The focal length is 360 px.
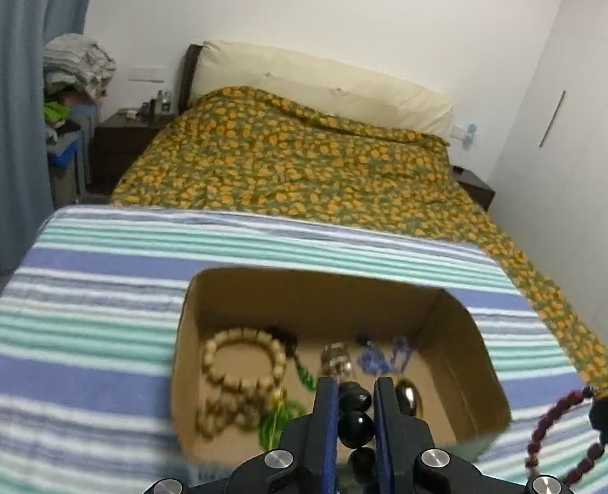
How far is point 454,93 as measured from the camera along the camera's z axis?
7.459ft

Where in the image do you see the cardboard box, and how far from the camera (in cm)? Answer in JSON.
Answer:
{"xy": [446, 339], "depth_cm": 39.2}

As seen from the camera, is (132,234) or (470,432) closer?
(470,432)

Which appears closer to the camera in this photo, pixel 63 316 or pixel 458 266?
pixel 63 316

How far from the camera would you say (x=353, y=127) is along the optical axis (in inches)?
82.14

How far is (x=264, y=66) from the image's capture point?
193.8 cm

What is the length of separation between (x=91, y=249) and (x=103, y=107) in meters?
2.12

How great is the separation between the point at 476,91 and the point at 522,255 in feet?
4.85

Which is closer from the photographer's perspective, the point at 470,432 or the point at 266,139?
the point at 470,432

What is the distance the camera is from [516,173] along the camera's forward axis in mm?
2386

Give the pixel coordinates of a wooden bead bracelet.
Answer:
[237,360]

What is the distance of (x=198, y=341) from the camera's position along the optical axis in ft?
1.17

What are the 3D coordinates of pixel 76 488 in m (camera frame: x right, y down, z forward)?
(-0.203, 0.189, 0.210)

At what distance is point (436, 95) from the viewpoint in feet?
7.20

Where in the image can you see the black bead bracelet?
[355,427]

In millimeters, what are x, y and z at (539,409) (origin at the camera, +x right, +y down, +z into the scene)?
(314, 212, 374)

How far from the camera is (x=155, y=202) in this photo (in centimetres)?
116.9

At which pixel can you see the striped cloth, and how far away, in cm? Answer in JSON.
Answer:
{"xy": [61, 366], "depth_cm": 30.6}

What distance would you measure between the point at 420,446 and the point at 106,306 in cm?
41.7

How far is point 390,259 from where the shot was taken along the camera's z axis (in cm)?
60.8

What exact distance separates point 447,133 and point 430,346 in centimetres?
230.2
